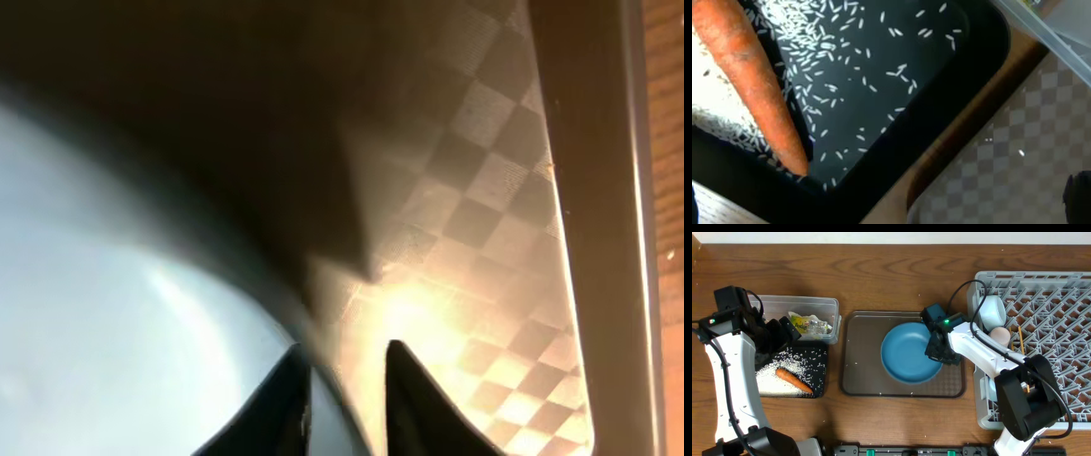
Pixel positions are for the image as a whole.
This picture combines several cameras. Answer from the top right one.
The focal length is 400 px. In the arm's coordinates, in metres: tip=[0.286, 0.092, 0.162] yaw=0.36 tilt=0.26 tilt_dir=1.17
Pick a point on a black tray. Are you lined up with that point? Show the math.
Black tray: at (887, 78)
Where the gripper would land: (829, 35)
Error right in the image ≈ 0.038 m
Error up in the image ≈ -0.032 m
Image right, in the arm's axes = (cos(yaw), sin(yaw)) = (cos(0.36), sin(0.36)) = (0.936, 0.352)
Image up, in the arm's axes = (-sin(yaw), cos(yaw)) = (-0.352, 0.936)
Move = error right · image right + error up · image up = 0.038 · (0.936, 0.352) + (-0.032) · (-0.352, 0.936) = (0.047, -0.017) m
Goal = tip + move = (0.286, 0.092) + (0.047, -0.017) = (0.333, 0.075) m
Length of the move = √(0.047² + (-0.017)²) = 0.050 m
Lined up (within 0.02 m)? 0.050 ≥ 0.02, so no
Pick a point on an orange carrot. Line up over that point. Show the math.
Orange carrot: at (745, 78)
Where the gripper would land: (829, 35)
Error right in the image ≈ -0.050 m
Error up in the image ≈ -0.019 m
Image right, in the arm's axes = (cos(yaw), sin(yaw)) = (cos(0.36), sin(0.36)) = (0.936, 0.352)
Image up, in the arm's axes = (-sin(yaw), cos(yaw)) = (-0.352, 0.936)
Move = error right · image right + error up · image up = -0.050 · (0.936, 0.352) + (-0.019) · (-0.352, 0.936) = (-0.040, -0.035) m
Goal = tip + move = (0.286, 0.092) + (-0.040, -0.035) = (0.246, 0.057) m
Length of the move = √((-0.040)² + (-0.035)²) = 0.053 m
Lined up to begin with (within 0.02 m)? 0.053 ≥ 0.02, so no
